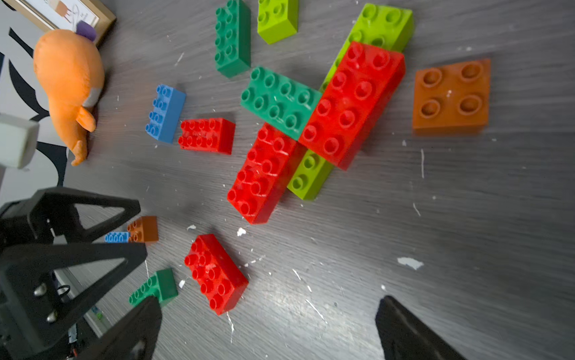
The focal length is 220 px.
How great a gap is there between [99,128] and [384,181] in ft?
1.85

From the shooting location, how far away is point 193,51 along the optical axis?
29.0 cm

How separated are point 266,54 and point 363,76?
12.5cm

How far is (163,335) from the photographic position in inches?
3.01

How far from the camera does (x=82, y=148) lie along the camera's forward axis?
1.498 ft

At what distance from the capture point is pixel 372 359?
0.488 ft

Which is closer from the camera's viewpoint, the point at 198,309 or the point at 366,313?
the point at 366,313

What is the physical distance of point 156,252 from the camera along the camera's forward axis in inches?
11.42

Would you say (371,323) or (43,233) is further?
(43,233)

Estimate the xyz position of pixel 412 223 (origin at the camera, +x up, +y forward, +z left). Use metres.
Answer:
(-0.025, 0.145, -0.076)

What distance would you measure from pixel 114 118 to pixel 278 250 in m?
0.43

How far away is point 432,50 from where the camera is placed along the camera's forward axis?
0.487 feet

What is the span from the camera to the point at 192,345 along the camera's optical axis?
23.9 cm

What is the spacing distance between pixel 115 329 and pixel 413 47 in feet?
0.67

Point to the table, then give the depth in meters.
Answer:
[484, 253], 0.127 meters

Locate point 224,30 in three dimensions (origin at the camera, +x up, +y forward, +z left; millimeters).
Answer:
(146, 230, 67)

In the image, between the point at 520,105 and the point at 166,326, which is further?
the point at 520,105

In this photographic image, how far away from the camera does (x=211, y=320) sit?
0.745 ft
